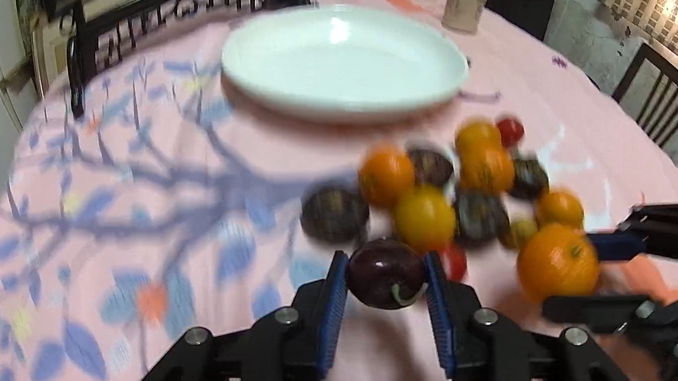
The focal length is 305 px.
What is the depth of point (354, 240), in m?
0.17
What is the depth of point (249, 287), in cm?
14.8
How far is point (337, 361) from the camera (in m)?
0.13
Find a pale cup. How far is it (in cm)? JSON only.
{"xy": [463, 4], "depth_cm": 42.7}
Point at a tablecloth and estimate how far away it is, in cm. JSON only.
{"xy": [136, 213], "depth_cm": 16.0}
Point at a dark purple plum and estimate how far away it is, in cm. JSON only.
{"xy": [385, 279], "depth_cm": 10.6}
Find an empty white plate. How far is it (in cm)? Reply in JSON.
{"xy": [343, 60], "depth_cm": 32.0}
